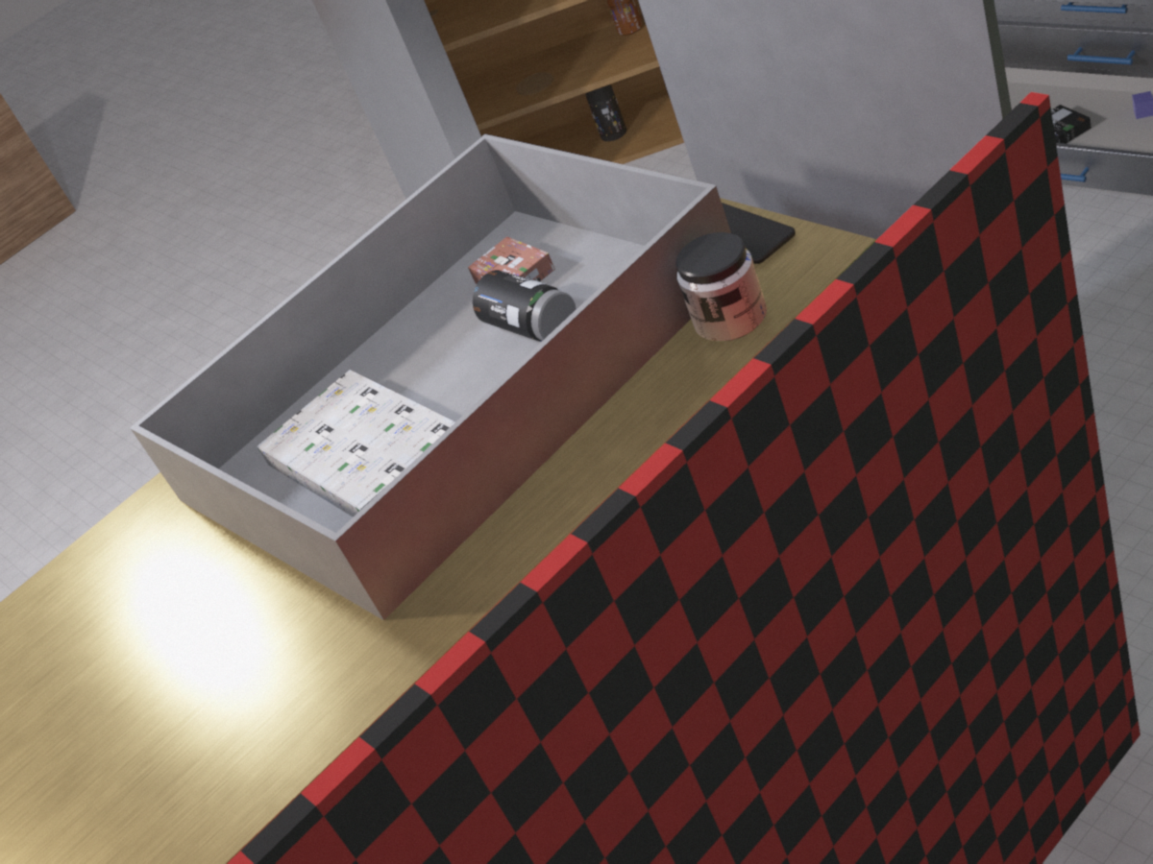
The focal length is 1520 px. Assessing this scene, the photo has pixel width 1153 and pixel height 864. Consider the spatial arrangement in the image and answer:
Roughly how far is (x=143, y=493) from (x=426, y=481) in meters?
0.489

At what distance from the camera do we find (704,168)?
2.336 m

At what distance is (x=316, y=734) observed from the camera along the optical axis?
4.782ft

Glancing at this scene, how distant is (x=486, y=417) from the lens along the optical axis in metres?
1.566

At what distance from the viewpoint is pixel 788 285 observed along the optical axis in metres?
1.739

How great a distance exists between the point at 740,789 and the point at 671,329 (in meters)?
0.540

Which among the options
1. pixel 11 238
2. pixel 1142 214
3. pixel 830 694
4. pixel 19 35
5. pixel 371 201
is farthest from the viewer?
pixel 19 35

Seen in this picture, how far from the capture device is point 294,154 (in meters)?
4.232

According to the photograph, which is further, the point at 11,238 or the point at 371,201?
the point at 11,238

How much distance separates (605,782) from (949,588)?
491 mm

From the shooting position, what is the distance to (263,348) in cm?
182.6

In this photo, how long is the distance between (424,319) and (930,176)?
2.243 ft

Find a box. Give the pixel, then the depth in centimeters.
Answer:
(513,261), 190.6 centimeters

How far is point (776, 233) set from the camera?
1.806 m

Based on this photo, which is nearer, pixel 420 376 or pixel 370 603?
pixel 370 603

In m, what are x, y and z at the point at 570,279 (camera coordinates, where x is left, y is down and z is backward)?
(0.008, -0.188, -1.885)

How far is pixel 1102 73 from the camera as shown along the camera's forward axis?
2878 mm

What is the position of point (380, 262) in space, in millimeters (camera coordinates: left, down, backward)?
(247, -213, -1913)
